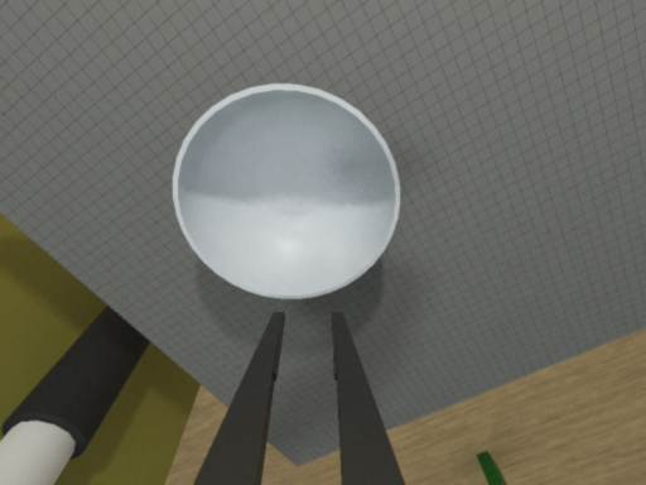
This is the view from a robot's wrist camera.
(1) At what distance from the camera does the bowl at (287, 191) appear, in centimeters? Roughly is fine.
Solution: About 27 cm
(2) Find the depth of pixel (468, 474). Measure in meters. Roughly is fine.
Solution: About 1.92 m
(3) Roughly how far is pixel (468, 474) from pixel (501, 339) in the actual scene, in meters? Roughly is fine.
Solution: About 2.09 m
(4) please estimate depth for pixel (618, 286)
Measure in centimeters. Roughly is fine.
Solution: About 33 cm
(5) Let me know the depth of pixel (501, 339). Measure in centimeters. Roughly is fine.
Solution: About 35 cm
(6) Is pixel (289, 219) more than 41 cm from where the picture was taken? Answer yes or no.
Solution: No
